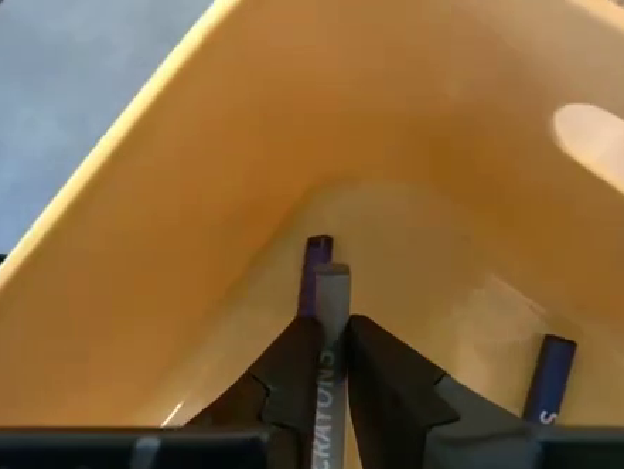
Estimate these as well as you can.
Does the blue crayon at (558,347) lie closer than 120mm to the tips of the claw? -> Yep.
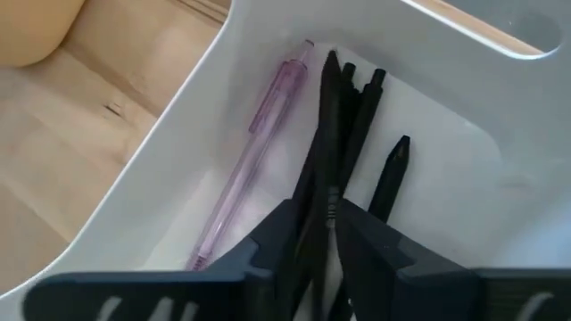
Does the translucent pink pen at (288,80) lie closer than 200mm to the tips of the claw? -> Yep.
